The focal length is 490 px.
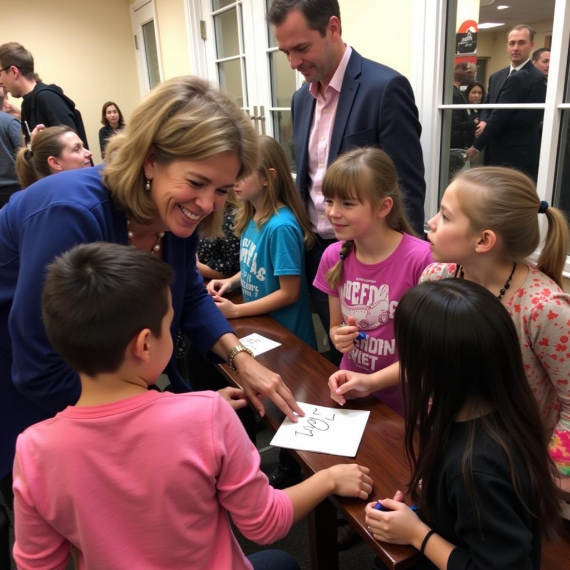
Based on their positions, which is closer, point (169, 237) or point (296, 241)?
point (169, 237)

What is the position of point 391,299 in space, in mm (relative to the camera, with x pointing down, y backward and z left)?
(44, -1460, -321)

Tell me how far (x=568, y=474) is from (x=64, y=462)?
0.97 meters

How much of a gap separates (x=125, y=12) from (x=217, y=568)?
7.14m

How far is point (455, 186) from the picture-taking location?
1.19 metres

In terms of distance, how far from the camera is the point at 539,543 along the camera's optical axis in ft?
2.69

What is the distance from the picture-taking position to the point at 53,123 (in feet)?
11.7

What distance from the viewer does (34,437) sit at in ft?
2.31

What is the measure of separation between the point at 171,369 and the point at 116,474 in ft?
1.96

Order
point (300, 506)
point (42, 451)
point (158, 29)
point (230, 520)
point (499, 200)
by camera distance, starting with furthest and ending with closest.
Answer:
1. point (158, 29)
2. point (230, 520)
3. point (499, 200)
4. point (300, 506)
5. point (42, 451)

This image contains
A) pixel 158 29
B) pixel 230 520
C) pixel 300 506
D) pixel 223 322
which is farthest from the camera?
pixel 158 29

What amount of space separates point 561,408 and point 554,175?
101 centimetres

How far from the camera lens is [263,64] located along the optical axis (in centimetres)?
354

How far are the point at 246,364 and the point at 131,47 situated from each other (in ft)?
21.4

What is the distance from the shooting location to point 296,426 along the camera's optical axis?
3.95 ft

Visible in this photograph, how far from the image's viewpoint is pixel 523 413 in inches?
31.5

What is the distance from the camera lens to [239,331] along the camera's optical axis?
1.84 m

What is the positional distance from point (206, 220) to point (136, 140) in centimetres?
32

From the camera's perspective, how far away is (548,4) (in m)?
1.66

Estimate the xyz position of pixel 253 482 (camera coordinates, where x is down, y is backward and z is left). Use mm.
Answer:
(316, -774, 50)

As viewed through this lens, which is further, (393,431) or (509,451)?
(393,431)

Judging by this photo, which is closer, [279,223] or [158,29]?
[279,223]

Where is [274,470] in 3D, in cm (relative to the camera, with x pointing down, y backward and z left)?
(83, -218, 5)
